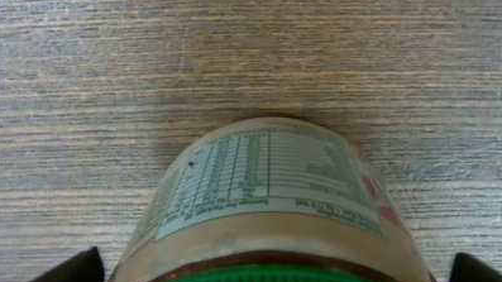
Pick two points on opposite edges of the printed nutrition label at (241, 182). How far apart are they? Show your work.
Real size ≈ 4.6 cm
Edges: (165, 184), (360, 181)
Apparent size = √((360 - 165)² + (184 - 181)²) = 195 px
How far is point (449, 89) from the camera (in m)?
0.110
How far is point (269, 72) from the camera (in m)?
0.108
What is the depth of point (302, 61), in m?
0.107
